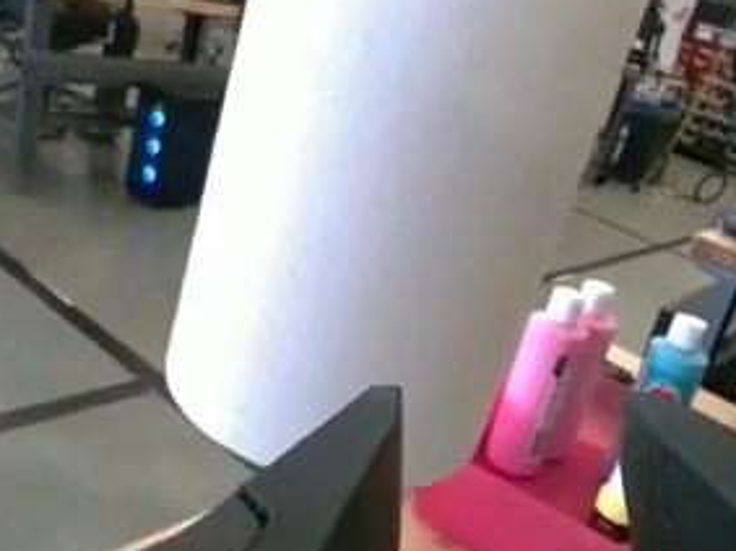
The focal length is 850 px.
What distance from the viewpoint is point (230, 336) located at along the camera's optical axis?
13.48 inches

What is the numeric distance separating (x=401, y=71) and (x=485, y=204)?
5.8cm

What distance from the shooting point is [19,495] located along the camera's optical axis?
1.876 m

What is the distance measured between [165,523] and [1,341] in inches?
35.12

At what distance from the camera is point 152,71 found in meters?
3.862

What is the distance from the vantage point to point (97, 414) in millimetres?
2233

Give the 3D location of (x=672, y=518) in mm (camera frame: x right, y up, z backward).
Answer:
(31, -25, -83)

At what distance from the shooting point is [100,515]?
1.868 metres

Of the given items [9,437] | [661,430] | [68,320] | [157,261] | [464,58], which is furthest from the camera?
[157,261]

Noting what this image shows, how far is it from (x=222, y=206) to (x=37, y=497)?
68.77 inches

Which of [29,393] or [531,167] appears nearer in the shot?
[531,167]

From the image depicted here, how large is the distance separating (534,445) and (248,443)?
1.316 ft

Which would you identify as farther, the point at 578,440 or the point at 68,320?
the point at 68,320

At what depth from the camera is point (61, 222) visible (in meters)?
3.407

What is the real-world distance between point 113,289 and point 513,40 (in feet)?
9.276

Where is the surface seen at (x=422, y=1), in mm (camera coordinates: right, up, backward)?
(19, 92, -285)

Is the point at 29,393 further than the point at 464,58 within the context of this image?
Yes

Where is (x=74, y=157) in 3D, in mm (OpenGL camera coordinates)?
(-1415, 572, -4227)

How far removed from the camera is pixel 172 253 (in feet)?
11.166

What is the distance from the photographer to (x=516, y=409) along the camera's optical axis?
684mm

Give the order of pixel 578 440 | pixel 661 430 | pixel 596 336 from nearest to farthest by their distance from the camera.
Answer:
pixel 661 430
pixel 596 336
pixel 578 440

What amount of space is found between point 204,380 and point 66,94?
425.4 cm

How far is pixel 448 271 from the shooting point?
12.64 inches
